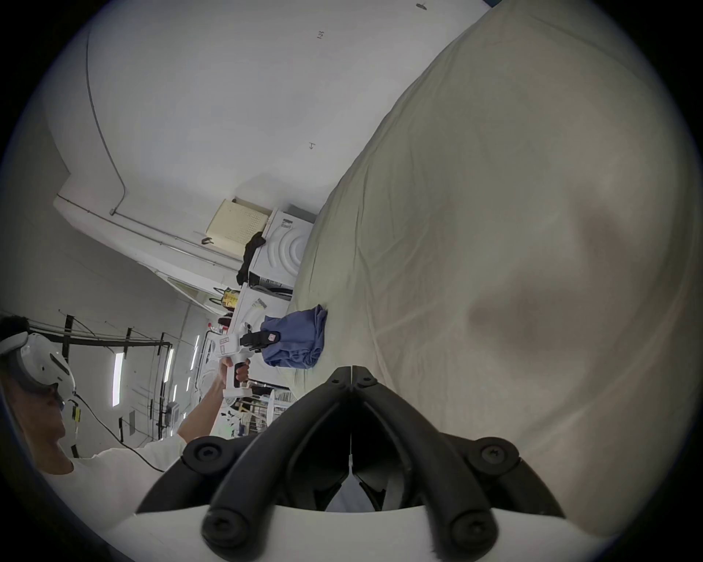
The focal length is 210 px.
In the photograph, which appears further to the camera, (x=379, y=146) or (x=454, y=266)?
(x=379, y=146)

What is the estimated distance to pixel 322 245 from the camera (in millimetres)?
903

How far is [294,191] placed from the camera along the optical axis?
1461mm

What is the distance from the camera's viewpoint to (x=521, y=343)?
114mm

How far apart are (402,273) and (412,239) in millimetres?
52

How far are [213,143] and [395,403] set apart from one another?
1.73 metres

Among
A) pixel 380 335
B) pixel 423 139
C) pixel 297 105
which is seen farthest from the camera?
pixel 297 105

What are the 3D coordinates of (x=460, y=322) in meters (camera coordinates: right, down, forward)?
(0.101, 0.038, 0.173)

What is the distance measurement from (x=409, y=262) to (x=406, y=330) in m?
0.09

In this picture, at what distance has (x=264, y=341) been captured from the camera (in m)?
0.55

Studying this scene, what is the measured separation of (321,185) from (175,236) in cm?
184.4

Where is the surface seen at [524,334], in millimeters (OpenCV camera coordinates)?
(125, 38, 113)

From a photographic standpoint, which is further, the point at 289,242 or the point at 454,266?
the point at 289,242

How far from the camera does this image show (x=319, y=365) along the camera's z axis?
0.48 meters

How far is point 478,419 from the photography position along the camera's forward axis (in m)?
0.12

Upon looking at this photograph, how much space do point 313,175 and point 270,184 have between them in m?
0.40

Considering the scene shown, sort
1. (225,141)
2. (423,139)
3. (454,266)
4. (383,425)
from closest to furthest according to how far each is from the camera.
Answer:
(383,425)
(454,266)
(423,139)
(225,141)

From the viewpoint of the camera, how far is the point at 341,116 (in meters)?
0.86

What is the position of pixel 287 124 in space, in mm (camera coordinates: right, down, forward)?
(-365, -894, 934)

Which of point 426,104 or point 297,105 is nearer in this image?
point 426,104

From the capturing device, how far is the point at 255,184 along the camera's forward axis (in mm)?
1431

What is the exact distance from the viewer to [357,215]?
0.57 metres

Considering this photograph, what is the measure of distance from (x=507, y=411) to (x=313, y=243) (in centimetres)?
112.7
